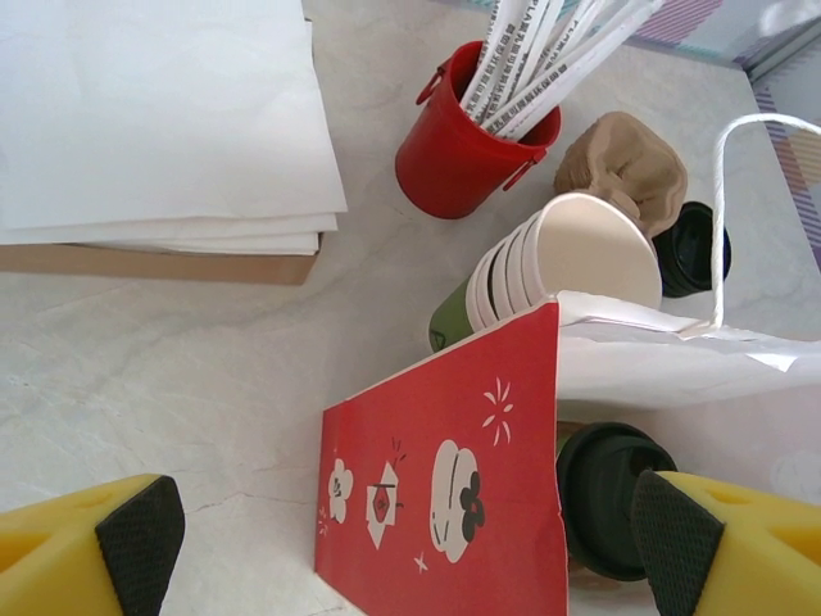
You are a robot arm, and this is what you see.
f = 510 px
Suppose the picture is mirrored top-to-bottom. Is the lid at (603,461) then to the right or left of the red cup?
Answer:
right
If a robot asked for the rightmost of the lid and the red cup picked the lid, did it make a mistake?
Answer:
no
